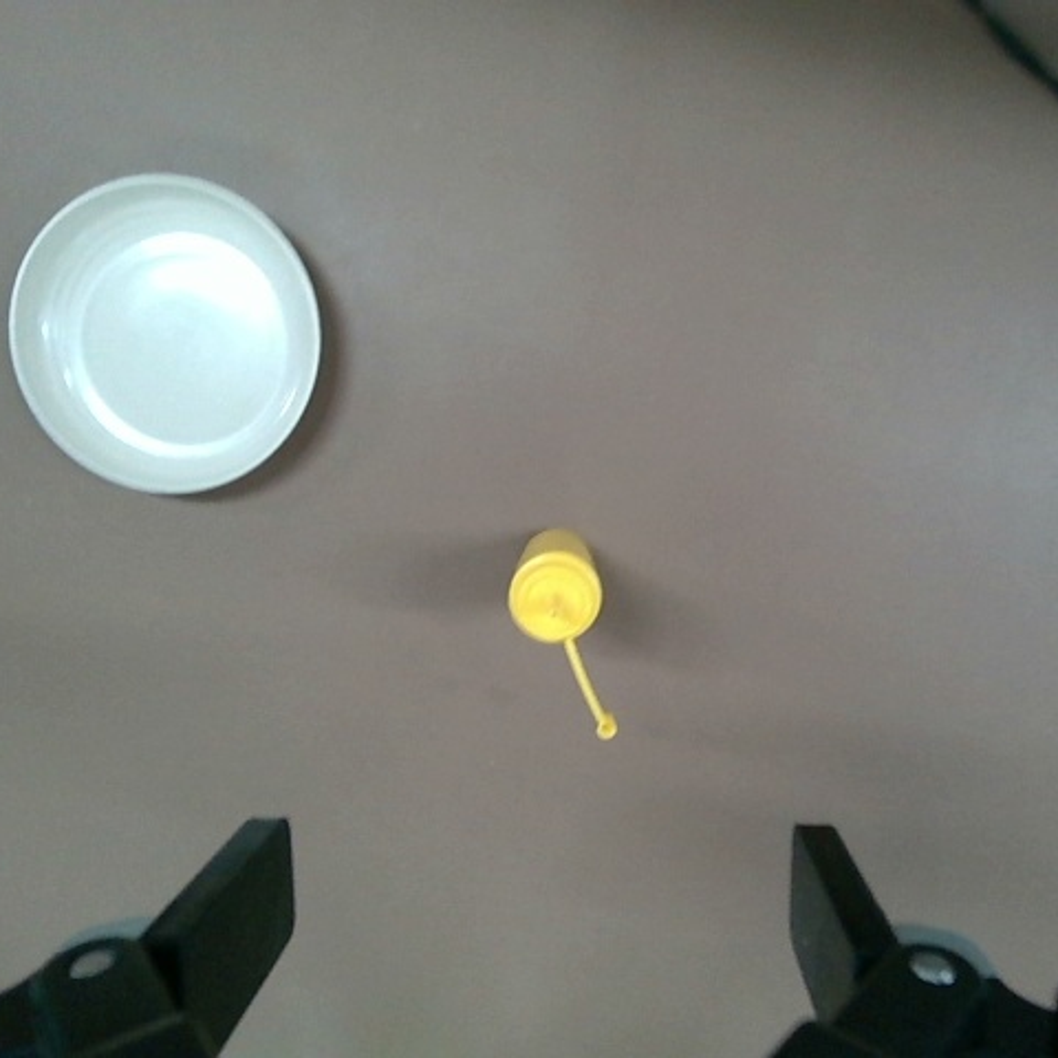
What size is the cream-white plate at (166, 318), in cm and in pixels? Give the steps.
True size ≈ 20.1 cm
Edge pixels: (164, 175), (164, 492)
Apparent size = 492 − 175 = 317 px
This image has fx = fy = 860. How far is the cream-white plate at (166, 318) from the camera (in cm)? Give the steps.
Distance = focal length × true size / apparent size = 860 × 20.1 / 317 = 54.5 cm
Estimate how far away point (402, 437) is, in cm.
57.7
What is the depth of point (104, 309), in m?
0.559
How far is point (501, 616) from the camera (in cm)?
59.1
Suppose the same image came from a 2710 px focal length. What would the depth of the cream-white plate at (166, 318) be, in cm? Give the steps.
Distance = focal length × true size / apparent size = 2710 × 20.1 / 317 = 171.8 cm
